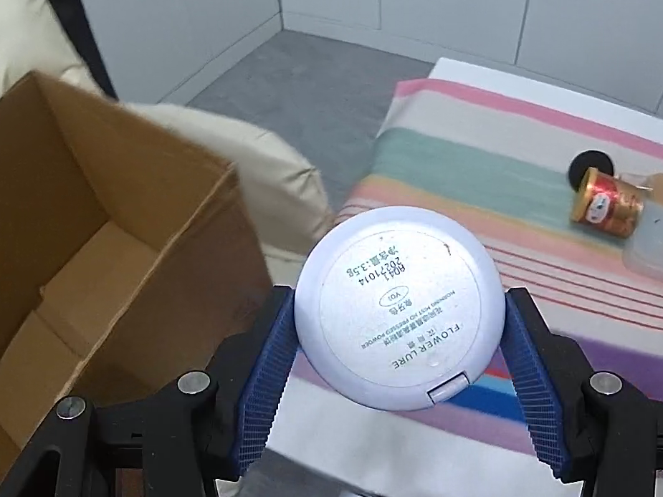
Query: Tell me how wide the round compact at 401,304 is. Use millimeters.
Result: 55mm
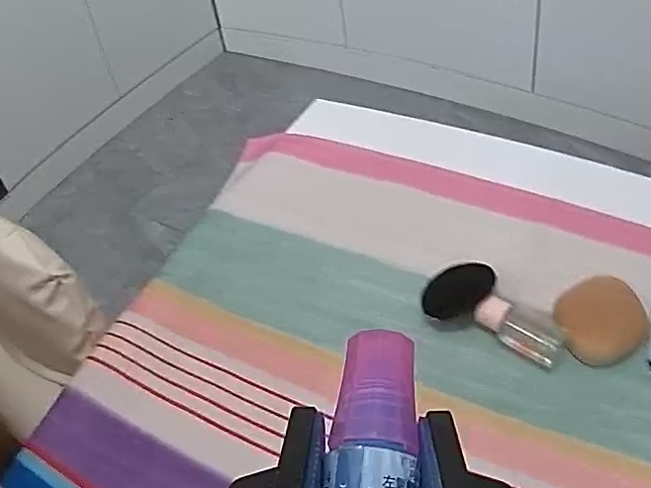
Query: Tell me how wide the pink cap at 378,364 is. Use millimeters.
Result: 14mm
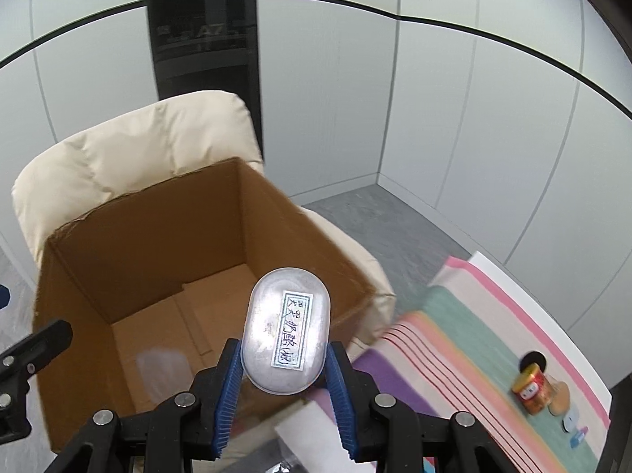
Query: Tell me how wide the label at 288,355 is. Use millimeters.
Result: 12mm
